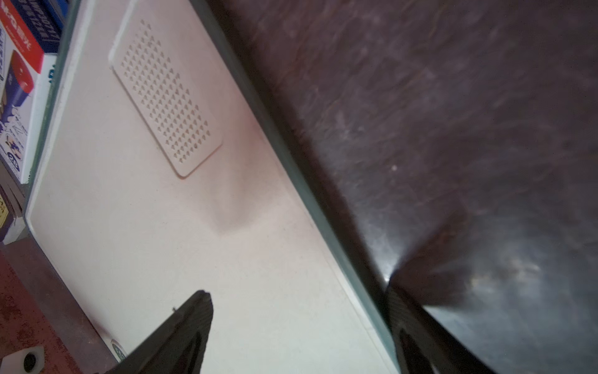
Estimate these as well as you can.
If you stretched a string from the point at x=179, y=353 straight to the raised dotted panel seen at x=165, y=97, how long would it be in inches?
Answer: approximately 4.0 inches
If you stretched a string from the point at x=343, y=247 straight to the point at x=461, y=266, how long would it be in inches?
Answer: approximately 1.7 inches
If you stretched a string from the point at x=301, y=227 straight to the point at x=90, y=173, how long would it be in inches?
Answer: approximately 6.3 inches
If you stretched a string from the point at x=237, y=96 straight to the point at x=355, y=61, how long would it be in inches?
Answer: approximately 1.9 inches
Depth of the raised dotted panel seen at x=165, y=97 from the viewer in inches?
Answer: approximately 4.0 inches
Camera distance of the point at x=237, y=96 in inches?
Answer: approximately 3.5 inches
How far away does the point at x=461, y=266 sit from the point where this was shot in inches?
Answer: approximately 3.1 inches
Is the point at x=343, y=247 more than 8 inches from where the picture was taken? (yes/no)
Answer: no
